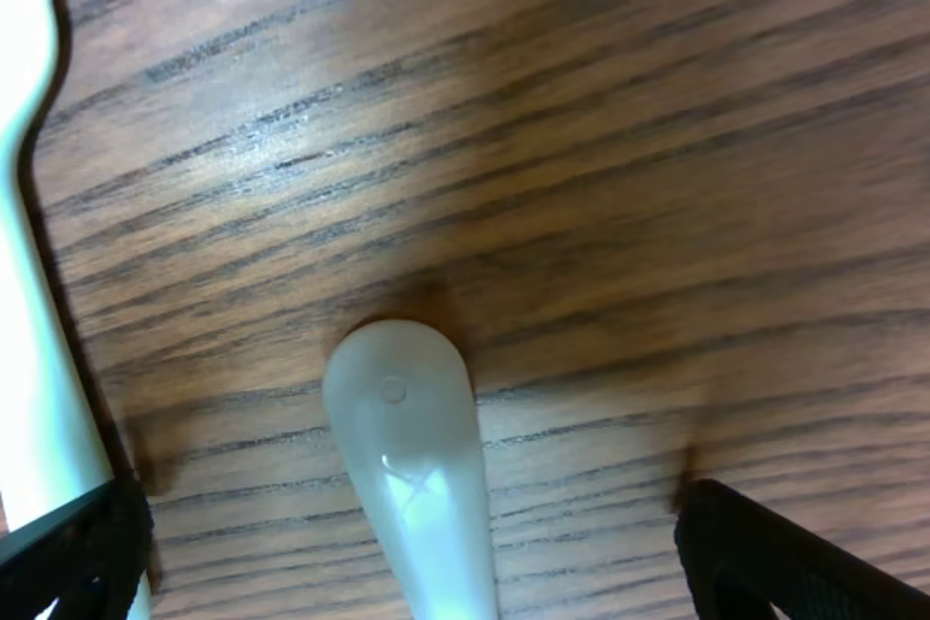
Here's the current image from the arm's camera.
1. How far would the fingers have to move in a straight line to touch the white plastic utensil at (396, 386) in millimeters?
Looks like 27 mm.
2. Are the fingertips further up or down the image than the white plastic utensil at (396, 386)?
The fingertips are further down in the image.
